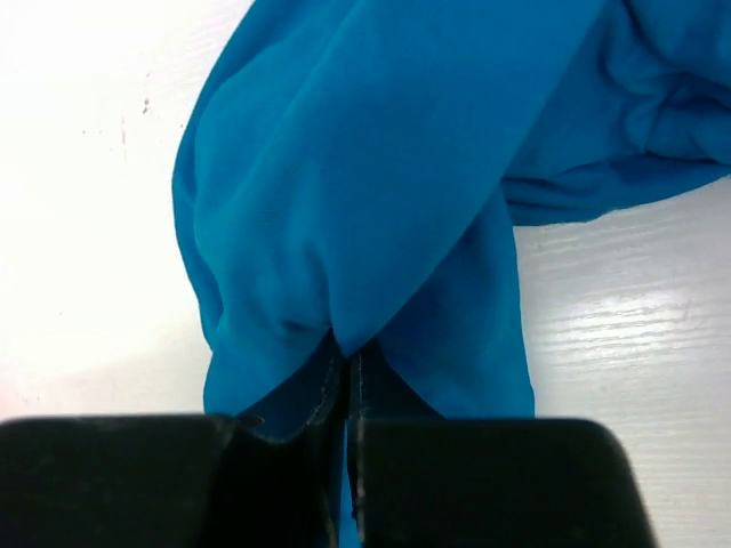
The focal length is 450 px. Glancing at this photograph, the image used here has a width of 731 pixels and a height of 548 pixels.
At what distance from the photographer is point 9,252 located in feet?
0.77

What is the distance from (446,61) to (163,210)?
0.15 meters

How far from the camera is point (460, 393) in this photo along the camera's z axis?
0.15 metres

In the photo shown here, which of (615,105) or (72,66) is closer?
(615,105)

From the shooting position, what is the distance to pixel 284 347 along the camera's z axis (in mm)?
146

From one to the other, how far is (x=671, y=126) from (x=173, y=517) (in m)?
0.17

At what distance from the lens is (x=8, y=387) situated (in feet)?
0.85

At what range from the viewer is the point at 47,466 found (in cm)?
3.2

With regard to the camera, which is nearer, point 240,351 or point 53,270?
point 240,351

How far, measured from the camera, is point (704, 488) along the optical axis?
0.18 metres

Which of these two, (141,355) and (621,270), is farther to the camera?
(141,355)

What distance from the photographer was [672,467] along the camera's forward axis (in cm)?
17.7

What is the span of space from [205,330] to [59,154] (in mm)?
112

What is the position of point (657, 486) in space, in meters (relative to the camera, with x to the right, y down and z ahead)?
(0.112, 0.081, 0.172)

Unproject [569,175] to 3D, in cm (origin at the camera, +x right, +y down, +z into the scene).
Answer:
(6.7, -3.4, 14.9)

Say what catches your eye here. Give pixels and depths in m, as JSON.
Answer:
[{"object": "blue t-shirt", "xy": [376, 193], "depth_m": 0.121}]

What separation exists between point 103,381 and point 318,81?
8.15 inches

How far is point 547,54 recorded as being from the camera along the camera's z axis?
11.7 centimetres
